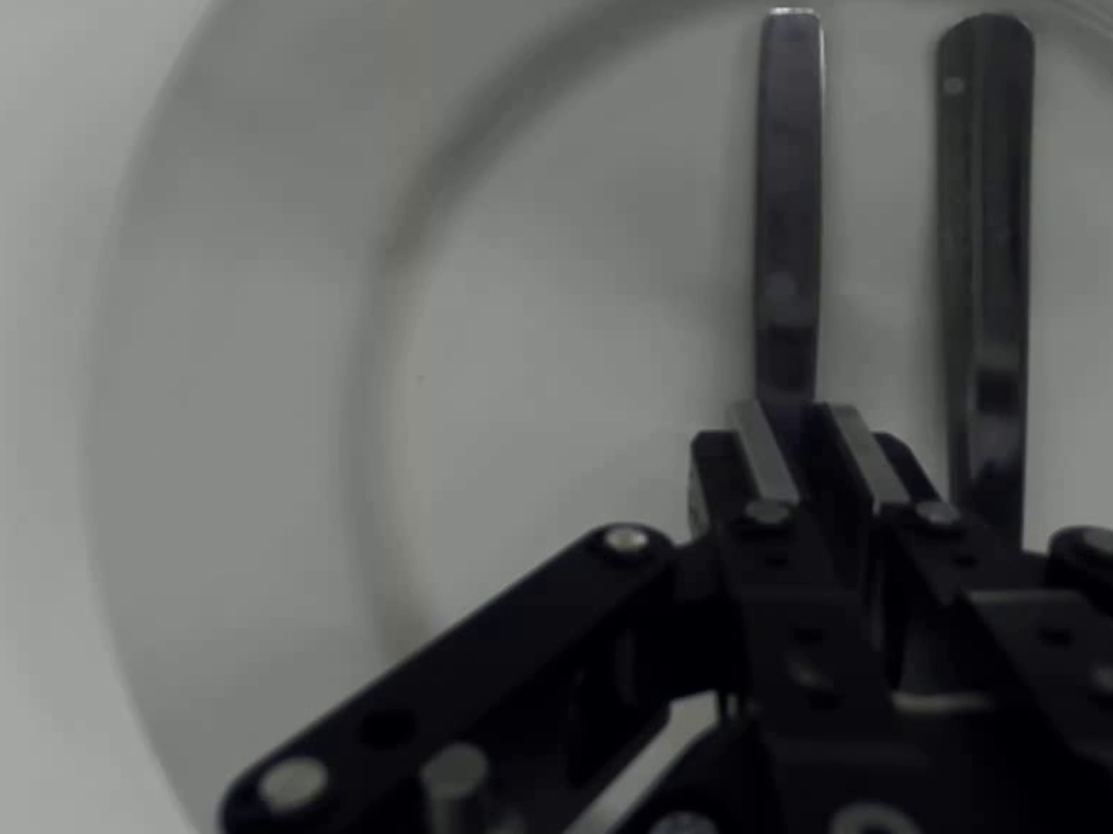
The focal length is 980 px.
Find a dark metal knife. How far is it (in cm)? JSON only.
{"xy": [791, 166], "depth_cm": 17.6}
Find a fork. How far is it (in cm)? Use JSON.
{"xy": [985, 181], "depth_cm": 17.5}
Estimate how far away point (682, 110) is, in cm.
18.2
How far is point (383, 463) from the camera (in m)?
0.18
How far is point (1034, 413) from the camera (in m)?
0.18
